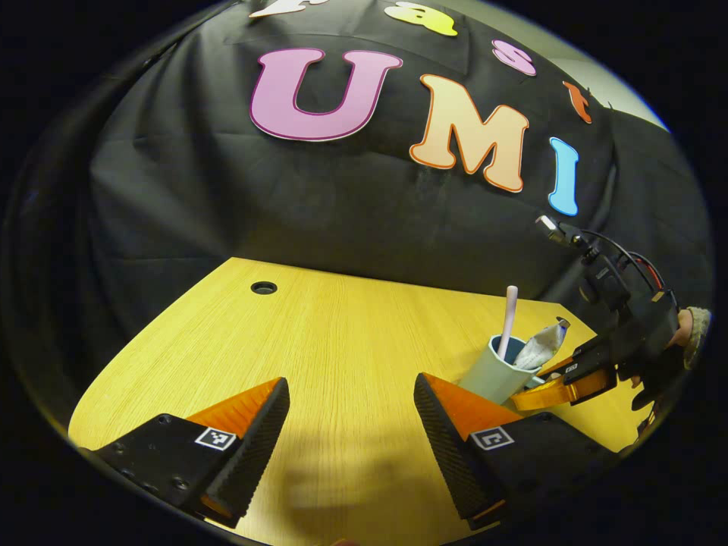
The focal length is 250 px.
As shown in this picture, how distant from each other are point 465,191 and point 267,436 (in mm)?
626

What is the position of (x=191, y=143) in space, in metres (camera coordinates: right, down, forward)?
(-0.393, -0.347, 0.377)

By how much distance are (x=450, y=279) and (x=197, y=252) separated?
66.9 centimetres

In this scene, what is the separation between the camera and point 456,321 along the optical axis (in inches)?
19.21

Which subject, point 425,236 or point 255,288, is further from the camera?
point 425,236

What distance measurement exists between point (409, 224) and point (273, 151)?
0.37 metres

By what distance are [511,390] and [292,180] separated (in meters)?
0.58

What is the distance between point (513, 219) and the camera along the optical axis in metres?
0.58

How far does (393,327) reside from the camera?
1.383 ft

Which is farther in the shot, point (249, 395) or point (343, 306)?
point (343, 306)

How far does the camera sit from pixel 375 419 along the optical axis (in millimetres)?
223

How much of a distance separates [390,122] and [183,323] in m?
0.60

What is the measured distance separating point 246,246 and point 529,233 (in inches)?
30.97

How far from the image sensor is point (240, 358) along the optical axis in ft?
0.88

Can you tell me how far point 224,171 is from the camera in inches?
17.49

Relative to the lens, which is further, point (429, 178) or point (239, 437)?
point (429, 178)

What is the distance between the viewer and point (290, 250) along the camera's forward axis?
0.57 m

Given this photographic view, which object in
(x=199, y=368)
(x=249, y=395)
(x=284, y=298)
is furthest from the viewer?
(x=284, y=298)

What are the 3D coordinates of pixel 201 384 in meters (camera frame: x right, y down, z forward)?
(-0.186, 0.144, 0.204)

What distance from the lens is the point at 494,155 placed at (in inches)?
19.39

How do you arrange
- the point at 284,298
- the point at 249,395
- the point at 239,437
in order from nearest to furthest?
the point at 239,437, the point at 249,395, the point at 284,298

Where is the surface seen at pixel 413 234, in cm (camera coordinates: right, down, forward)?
(12.1, -10.6, 57.6)

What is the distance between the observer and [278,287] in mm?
482
